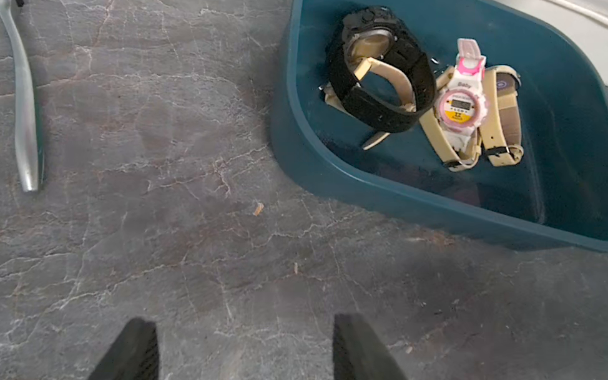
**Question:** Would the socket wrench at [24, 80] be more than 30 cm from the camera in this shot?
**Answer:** No

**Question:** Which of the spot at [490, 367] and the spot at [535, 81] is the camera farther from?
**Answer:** The spot at [535, 81]

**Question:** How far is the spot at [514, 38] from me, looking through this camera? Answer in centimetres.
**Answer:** 34.6 cm

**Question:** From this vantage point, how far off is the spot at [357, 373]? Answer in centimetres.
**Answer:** 8.6 cm

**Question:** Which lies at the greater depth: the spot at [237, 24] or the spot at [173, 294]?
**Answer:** The spot at [237, 24]

